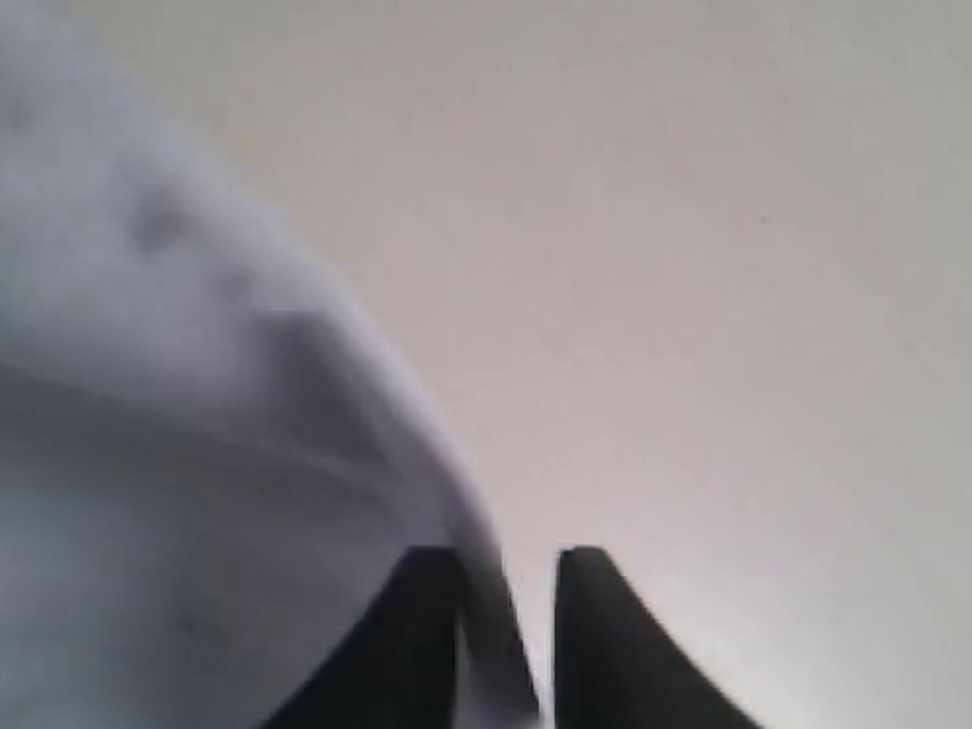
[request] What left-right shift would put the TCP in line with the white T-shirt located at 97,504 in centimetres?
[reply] Left: 6.7 centimeters
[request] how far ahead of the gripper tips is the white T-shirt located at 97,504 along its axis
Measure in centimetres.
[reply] 4.3 centimeters
